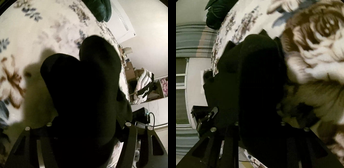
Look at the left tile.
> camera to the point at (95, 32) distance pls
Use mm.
The depth is 426 millimetres.
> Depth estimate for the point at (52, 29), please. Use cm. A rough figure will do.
Roughly 18 centimetres from the viewpoint.
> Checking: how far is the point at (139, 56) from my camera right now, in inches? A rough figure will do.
About 65 inches from the camera.
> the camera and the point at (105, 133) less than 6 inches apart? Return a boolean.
true
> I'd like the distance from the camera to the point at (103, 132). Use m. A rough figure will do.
Close to 0.07 metres.
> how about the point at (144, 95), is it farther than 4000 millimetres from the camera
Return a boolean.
false
